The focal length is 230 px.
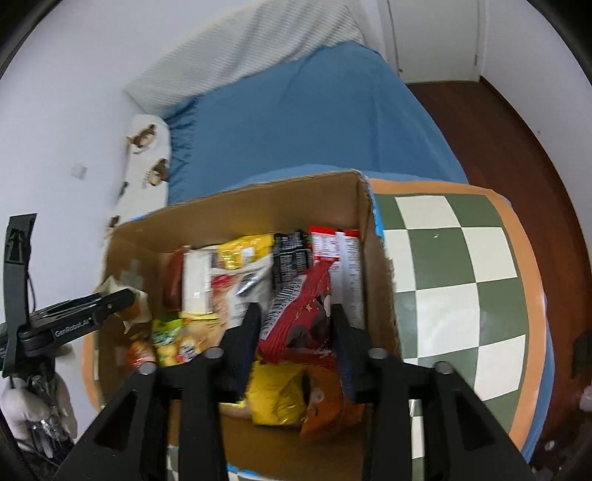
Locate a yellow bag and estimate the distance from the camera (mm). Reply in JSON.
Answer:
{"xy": [274, 403], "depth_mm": 170}

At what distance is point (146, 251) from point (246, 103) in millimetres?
923

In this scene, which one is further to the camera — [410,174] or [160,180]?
[160,180]

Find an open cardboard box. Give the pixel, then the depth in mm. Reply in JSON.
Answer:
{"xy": [259, 207], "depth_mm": 203}

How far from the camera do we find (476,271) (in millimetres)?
193

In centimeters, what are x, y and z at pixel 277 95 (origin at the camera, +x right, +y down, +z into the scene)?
(-7.3, -69.0, 85.0)

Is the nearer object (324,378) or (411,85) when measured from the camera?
(324,378)

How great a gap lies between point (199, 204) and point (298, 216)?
0.09 metres

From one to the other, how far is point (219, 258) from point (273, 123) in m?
0.76

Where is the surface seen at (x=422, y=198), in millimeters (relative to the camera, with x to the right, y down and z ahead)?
(168, -67, 259)

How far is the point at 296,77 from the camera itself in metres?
0.85

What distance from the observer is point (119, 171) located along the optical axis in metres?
0.94

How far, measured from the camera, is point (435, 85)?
3.652 feet

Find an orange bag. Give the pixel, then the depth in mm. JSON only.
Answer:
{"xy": [329, 403], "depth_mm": 157}

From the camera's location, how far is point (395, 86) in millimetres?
657

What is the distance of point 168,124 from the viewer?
42.76 inches

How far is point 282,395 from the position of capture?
6.76 inches

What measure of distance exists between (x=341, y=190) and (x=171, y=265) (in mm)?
246

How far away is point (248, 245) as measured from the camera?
9.73 inches

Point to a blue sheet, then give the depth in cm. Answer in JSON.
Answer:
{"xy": [315, 111], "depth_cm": 74.8}

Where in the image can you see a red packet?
(303, 311)

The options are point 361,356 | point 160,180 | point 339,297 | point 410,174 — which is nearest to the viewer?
point 361,356
